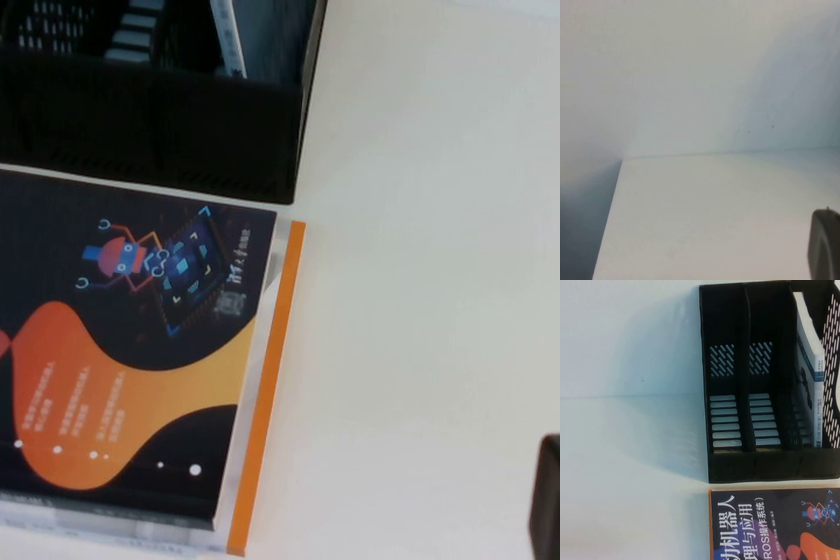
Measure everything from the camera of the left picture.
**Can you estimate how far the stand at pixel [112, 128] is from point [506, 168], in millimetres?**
238mm

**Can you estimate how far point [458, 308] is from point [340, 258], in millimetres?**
71mm

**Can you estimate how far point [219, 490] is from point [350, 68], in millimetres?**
315mm

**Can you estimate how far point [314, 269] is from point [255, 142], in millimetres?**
75mm

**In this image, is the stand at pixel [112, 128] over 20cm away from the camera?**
yes

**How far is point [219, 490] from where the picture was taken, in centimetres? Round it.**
28cm

